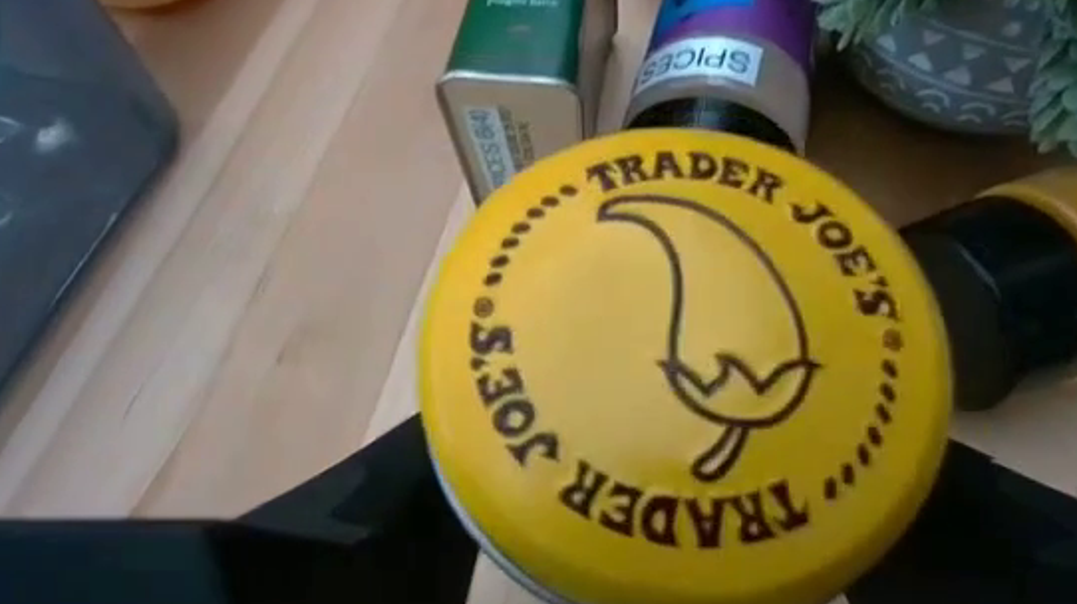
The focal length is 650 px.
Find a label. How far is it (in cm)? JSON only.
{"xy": [718, 56], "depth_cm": 15.5}
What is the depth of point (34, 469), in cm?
16.8
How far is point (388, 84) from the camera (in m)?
0.22
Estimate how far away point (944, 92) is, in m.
0.17
